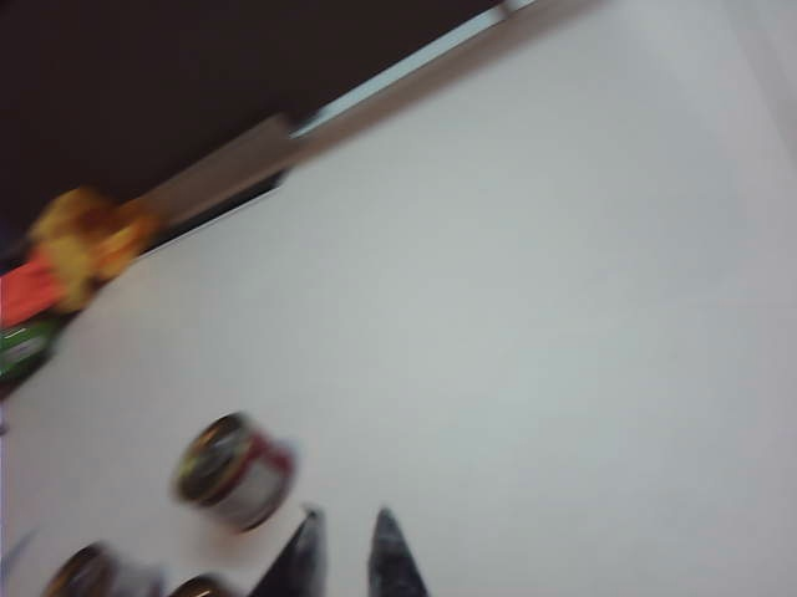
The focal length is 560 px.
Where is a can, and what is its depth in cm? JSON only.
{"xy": [233, 472], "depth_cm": 29.3}
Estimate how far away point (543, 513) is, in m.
0.214
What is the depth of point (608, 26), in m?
0.463
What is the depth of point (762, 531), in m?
0.168
